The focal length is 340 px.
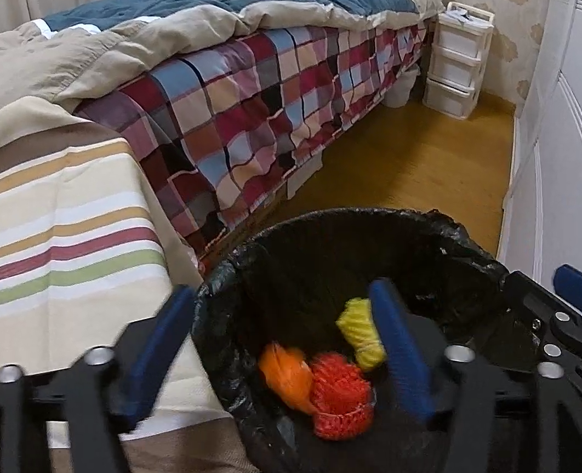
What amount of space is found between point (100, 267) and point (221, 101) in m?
0.43

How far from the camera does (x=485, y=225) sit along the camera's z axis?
3.480 feet

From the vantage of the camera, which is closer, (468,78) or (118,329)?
(118,329)

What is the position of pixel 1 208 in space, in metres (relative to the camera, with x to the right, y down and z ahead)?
(-0.238, -0.016, 0.200)

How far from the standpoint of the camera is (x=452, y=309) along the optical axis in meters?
0.30

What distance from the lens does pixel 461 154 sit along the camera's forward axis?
1338 mm

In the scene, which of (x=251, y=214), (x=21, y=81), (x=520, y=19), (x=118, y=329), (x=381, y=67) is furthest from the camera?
(x=520, y=19)

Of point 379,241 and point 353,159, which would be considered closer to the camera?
point 379,241

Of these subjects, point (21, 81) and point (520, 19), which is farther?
point (520, 19)

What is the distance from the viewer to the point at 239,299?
0.26 metres

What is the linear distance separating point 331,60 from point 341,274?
67.0cm

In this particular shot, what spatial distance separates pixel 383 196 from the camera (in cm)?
116.5

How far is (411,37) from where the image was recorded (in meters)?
1.21

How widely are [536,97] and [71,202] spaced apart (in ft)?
5.69

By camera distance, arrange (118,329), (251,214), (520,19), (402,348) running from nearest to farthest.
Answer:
(402,348) < (118,329) < (251,214) < (520,19)

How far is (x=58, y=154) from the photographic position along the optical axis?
0.24m

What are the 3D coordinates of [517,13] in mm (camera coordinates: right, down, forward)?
(1267, -1169, 1217)

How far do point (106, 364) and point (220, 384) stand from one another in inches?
6.96

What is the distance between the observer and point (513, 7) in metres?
1.20

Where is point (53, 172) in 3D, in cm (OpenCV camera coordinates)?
(-19.9, -4.9, 22.7)

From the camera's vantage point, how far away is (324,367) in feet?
0.94

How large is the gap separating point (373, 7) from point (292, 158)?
54.8 centimetres

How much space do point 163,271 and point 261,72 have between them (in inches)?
20.51
